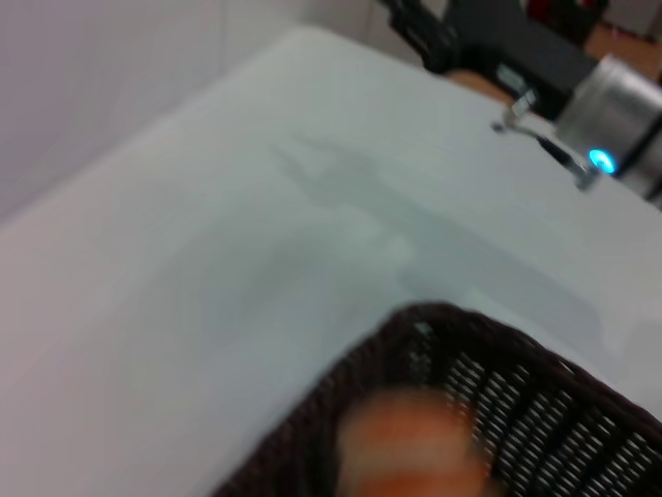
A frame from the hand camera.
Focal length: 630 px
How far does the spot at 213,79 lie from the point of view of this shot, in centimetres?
66.5 cm.

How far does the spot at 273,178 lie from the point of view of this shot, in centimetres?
57.0 cm.

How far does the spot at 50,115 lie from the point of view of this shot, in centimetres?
48.5 cm.

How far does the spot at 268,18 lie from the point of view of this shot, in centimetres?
71.8 cm.

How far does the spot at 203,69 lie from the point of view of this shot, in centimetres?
64.4 cm.

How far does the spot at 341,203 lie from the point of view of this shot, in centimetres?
55.8 cm.

